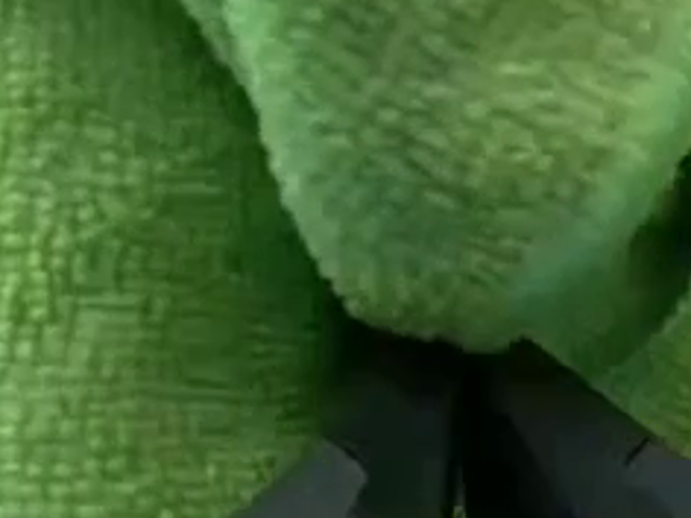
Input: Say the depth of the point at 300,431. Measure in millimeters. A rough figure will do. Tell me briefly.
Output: Estimated at 95 mm.
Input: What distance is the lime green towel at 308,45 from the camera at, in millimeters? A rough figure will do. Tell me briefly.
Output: 79 mm or so.
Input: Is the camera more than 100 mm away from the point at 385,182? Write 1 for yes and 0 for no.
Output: 0
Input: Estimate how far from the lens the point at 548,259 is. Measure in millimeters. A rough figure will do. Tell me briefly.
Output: That's 85 mm.
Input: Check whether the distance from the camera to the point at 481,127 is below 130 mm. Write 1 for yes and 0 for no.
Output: 1
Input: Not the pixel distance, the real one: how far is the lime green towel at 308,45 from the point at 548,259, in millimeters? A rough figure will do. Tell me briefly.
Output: Approximately 29 mm.
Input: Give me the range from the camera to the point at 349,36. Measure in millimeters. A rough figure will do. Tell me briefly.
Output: It's 79 mm away.
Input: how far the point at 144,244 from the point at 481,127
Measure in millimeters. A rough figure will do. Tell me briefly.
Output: Straight line: 33 mm.
